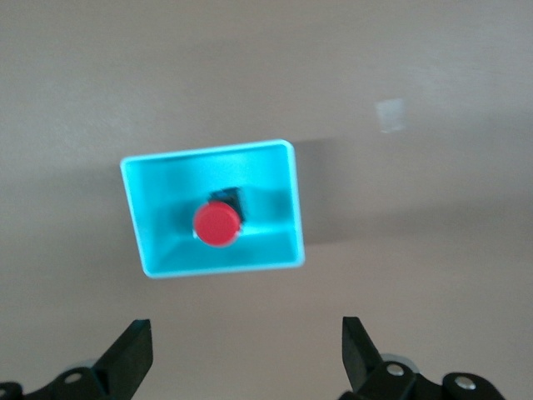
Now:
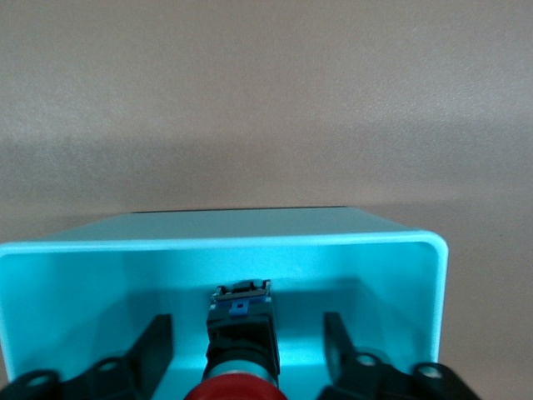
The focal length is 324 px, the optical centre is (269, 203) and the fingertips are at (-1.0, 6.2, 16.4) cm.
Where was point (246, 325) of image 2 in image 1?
[224, 198]
